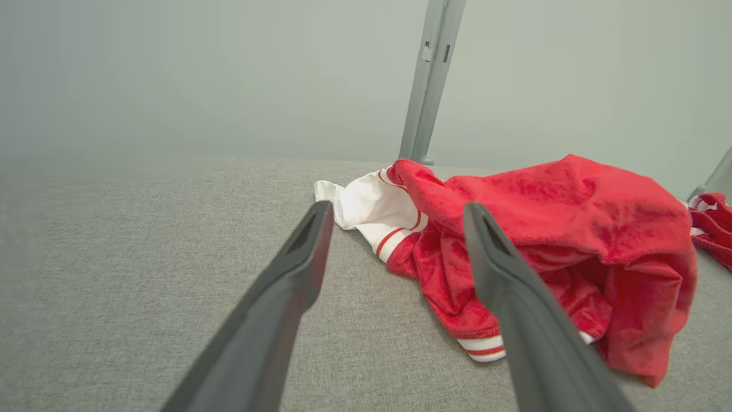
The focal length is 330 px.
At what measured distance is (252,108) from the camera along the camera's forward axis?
0.667 metres

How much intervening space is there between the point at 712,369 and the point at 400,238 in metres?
0.269

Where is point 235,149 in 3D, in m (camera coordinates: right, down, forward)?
(-0.278, -0.123, 0.709)

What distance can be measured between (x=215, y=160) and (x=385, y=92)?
40.7 cm

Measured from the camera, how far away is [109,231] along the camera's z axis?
10.73 inches

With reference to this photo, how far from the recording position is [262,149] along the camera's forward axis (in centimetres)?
71.7

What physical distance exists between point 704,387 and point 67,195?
0.557 meters

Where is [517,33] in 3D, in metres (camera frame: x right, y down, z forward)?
(0.322, -0.369, 0.660)

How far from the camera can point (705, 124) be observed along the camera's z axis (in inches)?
33.86

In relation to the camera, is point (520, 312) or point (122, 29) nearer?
point (520, 312)

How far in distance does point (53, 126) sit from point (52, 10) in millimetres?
216

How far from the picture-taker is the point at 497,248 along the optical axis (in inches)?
3.38

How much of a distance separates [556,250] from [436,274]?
84mm

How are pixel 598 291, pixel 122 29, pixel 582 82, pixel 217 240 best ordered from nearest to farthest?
pixel 598 291, pixel 217 240, pixel 122 29, pixel 582 82

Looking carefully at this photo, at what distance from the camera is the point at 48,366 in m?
0.184

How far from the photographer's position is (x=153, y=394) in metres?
0.180

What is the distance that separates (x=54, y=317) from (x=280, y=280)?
22.6cm

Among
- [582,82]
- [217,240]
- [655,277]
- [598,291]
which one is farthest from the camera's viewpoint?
[582,82]

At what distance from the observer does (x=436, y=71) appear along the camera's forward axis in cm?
68.4

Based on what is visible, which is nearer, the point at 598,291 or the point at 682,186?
the point at 598,291

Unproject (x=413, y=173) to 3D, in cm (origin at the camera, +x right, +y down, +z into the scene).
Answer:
(3.8, -2.6, 25.8)

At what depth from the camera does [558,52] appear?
2.277 feet

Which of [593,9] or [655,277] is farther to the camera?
[593,9]
